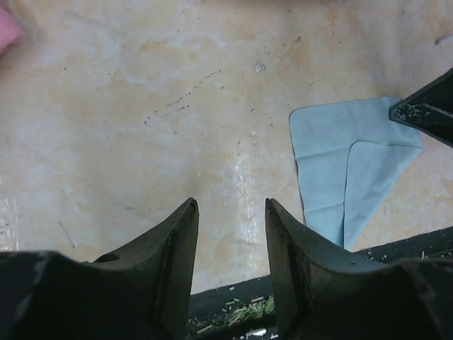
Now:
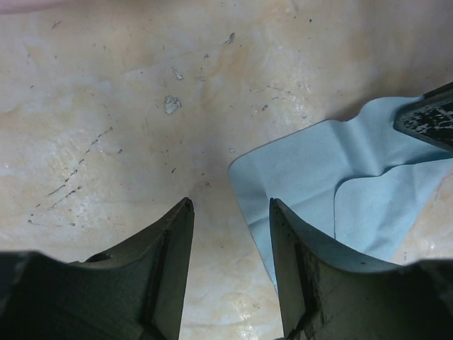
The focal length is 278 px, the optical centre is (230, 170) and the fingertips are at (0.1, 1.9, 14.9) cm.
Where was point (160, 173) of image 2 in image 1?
[243, 109]
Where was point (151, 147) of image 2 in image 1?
[242, 90]
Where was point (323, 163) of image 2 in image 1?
[343, 129]
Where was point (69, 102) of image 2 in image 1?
[198, 47]
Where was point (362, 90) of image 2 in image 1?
[364, 89]
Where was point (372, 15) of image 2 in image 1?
[370, 49]
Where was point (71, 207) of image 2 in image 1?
[178, 119]
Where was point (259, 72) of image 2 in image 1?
[310, 62]
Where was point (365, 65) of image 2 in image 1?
[365, 75]
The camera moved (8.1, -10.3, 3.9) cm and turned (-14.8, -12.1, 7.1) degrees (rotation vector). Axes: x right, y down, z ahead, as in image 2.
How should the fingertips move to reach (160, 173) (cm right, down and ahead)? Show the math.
Same point in image 1: (243, 109)
Lens distortion: small
Without the rotation = (243, 109) rotated by (14.8, 12.1, -7.1) degrees = (294, 18)
Parallax in y = 18 - 173 = -155 px
Pixels from centre = 18 - 170 = -152 px
Depth = (focal length * move down - pixels from centre * move ahead) / parallax = (278 * (-10.3) - (-152) * 3.9) / (-155) = (-2863.4 - (-592.8)) / (-155) = -2270.6 / (-155) = 14.6 cm
Right of the camera = (x - centre x) * depth / focal length = (160 - 230) * 14.6 / 278 = -3.7 cm
Down from the camera = (y - centre y) * depth / focal length = (173 - 170) * 14.6 / 278 = 0.2 cm
Offset = (right, down, depth) - fingertips = (-3.7, 0.2, 14.6) - (0.1, 1.9, 14.9) = (-3.8, -1.7, -0.3) cm
Between the fingers? maybe
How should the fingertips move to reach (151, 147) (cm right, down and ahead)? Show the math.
Same point in image 1: (242, 90)
Lens distortion: small
Without the rotation = (242, 90) rotated by (14.8, 12.1, -7.1) degrees = (291, -5)
Parallax in y = -5 - 147 = -152 px
Pixels from centre = -5 - 170 = -175 px
Depth = (focal length * move down - pixels from centre * move ahead) / parallax = (278 * (-10.3) - (-175) * 3.9) / (-152) = (-2863.4 - (-682.5)) / (-152) = -2180.9 / (-152) = 14.3 cm
Right of the camera = (x - centre x) * depth / focal length = (151 - 230) * 14.3 / 278 = -4.1 cm
Down from the camera = (y - centre y) * depth / focal length = (147 - 170) * 14.3 / 278 = -1.2 cm
Offset = (right, down, depth) - fingertips = (-4.1, -1.2, 14.3) - (0.1, 1.9, 14.9) = (-4.2, -3.1, -0.6) cm
Between the fingers? no
